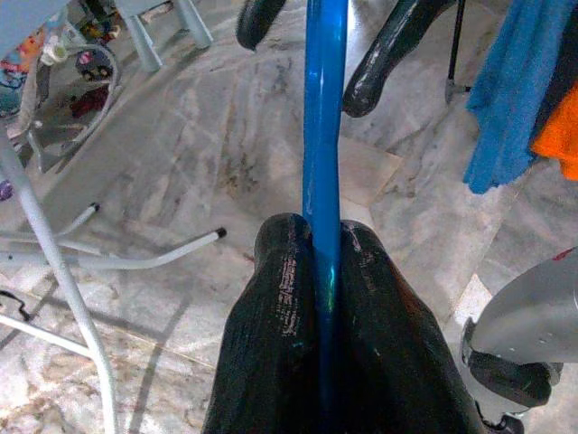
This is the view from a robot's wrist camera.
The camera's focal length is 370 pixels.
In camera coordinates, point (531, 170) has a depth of 94.9 centimeters.
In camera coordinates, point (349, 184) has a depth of 102.0 centimeters.
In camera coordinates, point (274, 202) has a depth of 103.3 centimeters.
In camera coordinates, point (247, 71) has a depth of 143.9 centimeters.
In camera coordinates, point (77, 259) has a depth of 69.1 centimeters.
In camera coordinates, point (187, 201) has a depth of 109.7 centimeters.
